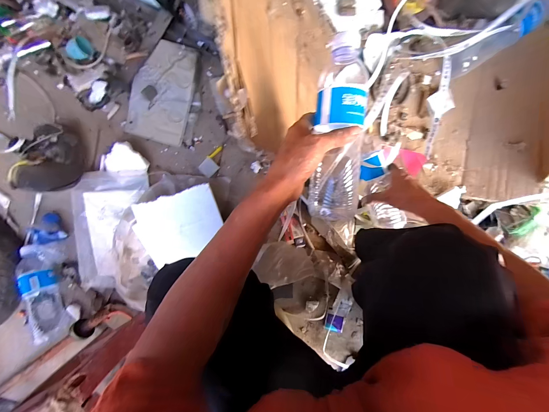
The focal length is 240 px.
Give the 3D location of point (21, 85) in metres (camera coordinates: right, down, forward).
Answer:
(-0.575, -0.275, 0.538)

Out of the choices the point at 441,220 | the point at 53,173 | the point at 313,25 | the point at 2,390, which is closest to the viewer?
the point at 441,220

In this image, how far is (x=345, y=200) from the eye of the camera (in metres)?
0.310

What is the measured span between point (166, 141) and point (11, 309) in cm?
56.1

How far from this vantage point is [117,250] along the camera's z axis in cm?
55.1

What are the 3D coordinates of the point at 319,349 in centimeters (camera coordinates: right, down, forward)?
(11.3, 36.4, 60.0)

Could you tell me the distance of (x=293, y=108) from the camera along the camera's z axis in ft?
1.323

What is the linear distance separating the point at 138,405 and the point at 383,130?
56.0 cm

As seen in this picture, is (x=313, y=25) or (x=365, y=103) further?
(x=313, y=25)

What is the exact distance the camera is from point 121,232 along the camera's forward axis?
0.540m

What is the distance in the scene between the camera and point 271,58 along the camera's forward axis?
371mm

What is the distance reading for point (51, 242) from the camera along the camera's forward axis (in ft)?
1.861

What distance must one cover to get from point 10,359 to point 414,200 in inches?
40.99

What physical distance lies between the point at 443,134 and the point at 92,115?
2.649ft

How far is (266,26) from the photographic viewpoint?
1.210 feet

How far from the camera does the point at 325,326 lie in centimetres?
59.2

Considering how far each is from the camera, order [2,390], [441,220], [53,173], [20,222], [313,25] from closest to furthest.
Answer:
1. [441,220]
2. [313,25]
3. [53,173]
4. [20,222]
5. [2,390]

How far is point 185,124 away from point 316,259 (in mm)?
451

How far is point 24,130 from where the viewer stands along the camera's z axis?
20.63 inches

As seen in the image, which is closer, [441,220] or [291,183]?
[291,183]

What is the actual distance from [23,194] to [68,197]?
0.090 meters

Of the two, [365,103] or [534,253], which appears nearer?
[365,103]

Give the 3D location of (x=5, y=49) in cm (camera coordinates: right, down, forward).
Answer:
(-61.7, -35.9, 54.3)
